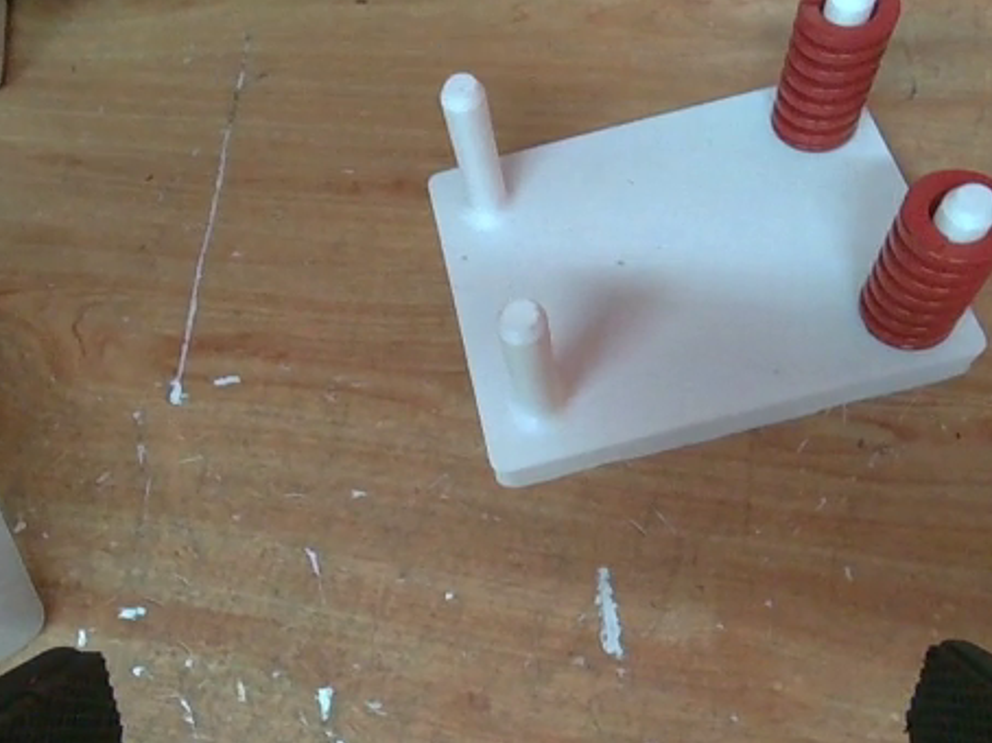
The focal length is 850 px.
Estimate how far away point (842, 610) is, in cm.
25.1
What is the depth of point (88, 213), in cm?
34.8
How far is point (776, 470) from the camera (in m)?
0.270
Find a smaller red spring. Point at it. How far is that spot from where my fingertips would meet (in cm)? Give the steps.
Where the fingertips would meet: pixel (512, 686), depth ≈ 9.6 cm
Smaller red spring: pixel (833, 60), depth ≈ 25.9 cm
Ahead = object depth − fingertip depth = 25.9 − 9.6 = 16.3 cm
Right of the fingertips ≈ 10.0 cm
Down from the fingertips ≈ -13.5 cm
Total distance = √(ahead² + right² + down²) = √(16.3² + 10.0² + (-13.5)²) = 23.4 cm
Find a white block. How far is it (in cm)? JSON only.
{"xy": [693, 254], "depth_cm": 28.7}
